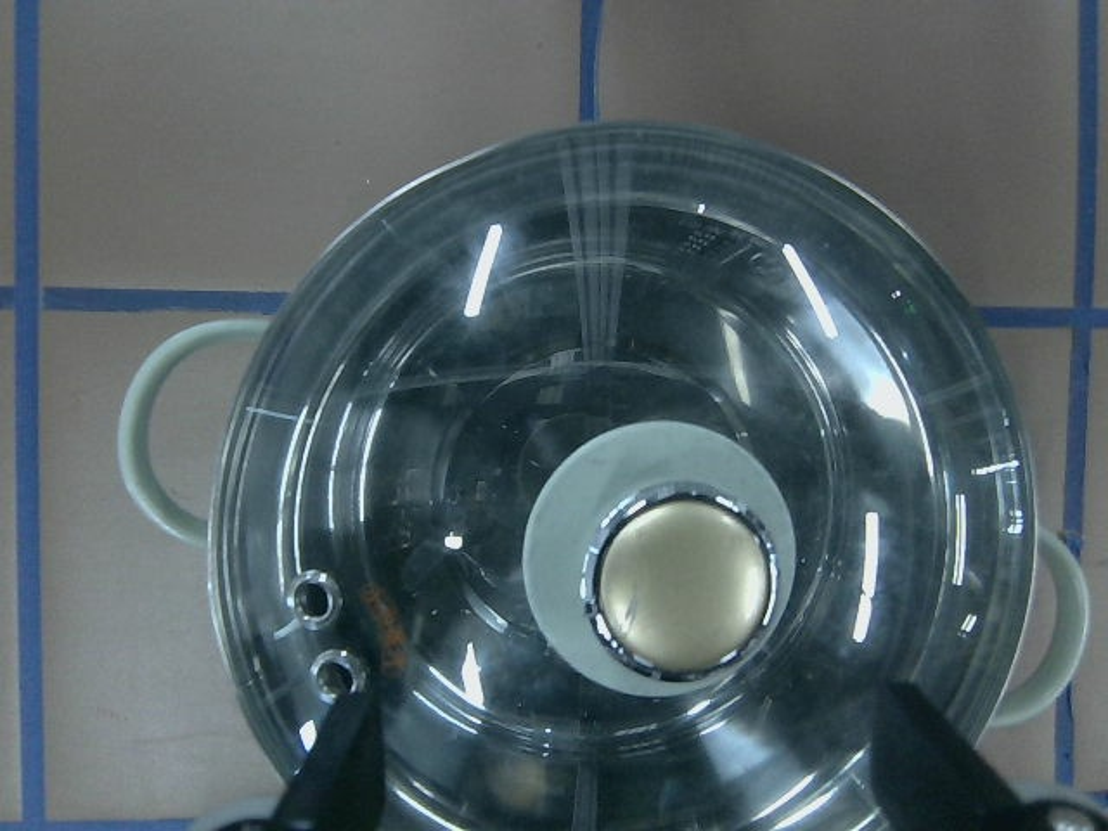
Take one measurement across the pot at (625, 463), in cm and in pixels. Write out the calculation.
Real span ≈ 23.5 cm
Edge pixels: (245, 711), (984, 331)
Span in pixels = √((984 − 245)² + (711 − 331)²) = 831 px
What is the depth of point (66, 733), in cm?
35.8
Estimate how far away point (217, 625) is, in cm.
22.6
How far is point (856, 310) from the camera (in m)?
0.228
